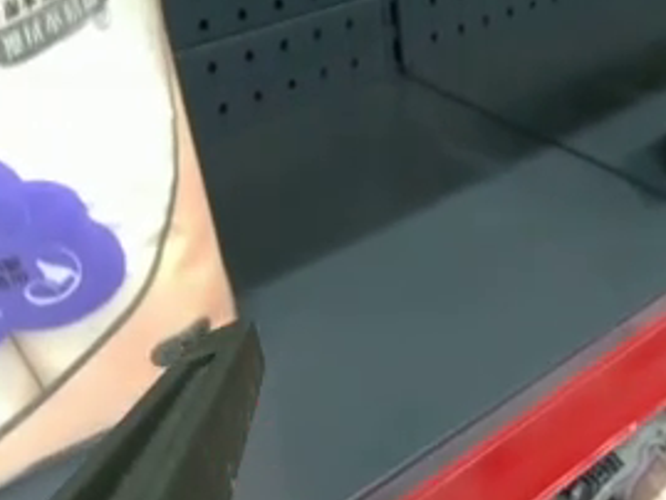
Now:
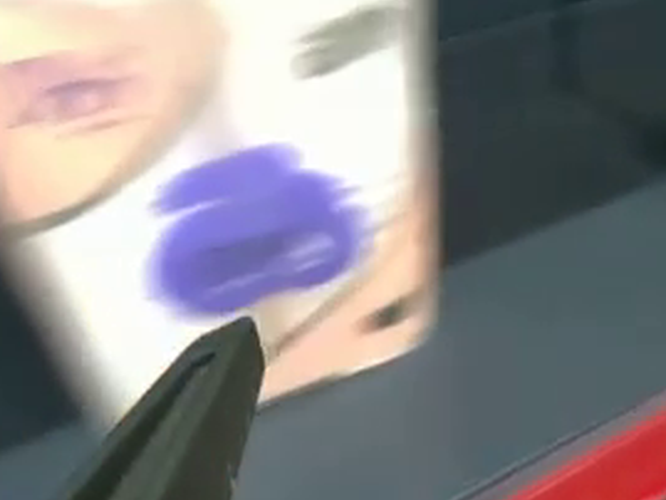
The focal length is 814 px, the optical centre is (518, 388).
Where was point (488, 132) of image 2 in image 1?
[315, 130]
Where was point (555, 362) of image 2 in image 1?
[388, 382]
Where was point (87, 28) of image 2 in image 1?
out of view
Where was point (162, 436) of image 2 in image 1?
on the gripper
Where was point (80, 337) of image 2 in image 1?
out of view
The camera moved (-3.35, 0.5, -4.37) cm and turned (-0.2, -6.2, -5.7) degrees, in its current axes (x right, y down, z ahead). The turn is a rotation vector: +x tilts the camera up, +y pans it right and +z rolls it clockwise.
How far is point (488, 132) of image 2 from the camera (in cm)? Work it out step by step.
In image 1: (315, 130)
Lens distortion: small
Without the rotation = (315, 130) rotated by (0.2, 6.2, 5.7) degrees = (432, 118)
Shift in x = 432 − 488 = -56 px
Pixels from centre = 432 − 518 = -86 px
Depth = (focal length × move right − pixels from centre × move ahead) ÷ shift = (814 × (-3.35) − (-86) × (-4.37)) ÷ (-56) = (-2726.9 − 375.82) ÷ (-56) = -3102.72 ÷ (-56) = 55.4 cm
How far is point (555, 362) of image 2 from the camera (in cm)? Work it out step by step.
In image 1: (388, 382)
Lens distortion: small
Without the rotation = (388, 382) rotated by (0.2, 6.2, 5.7) degrees = (478, 371)
Shift in x = 478 − 555 = -77 px
Pixels from centre = 478 − 518 = -40 px
Depth = (focal length × move right − pixels from centre × move ahead) ÷ shift = (814 × (-3.35) − (-40) × (-4.37)) ÷ (-77) = (-2726.9 − 174.8) ÷ (-77) = -2901.7 ÷ (-77) = 37.7 cm
